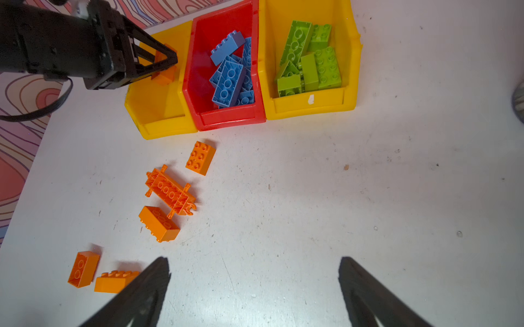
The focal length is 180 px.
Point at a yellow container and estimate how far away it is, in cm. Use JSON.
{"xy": [279, 11], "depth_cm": 29.3}
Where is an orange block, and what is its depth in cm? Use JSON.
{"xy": [86, 261], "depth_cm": 32.7}
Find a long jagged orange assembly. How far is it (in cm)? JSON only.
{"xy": [175, 195], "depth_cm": 30.5}
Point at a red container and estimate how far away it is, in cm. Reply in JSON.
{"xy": [213, 25], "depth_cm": 32.1}
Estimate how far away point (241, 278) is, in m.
0.256
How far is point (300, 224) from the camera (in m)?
0.250
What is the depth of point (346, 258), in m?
0.090
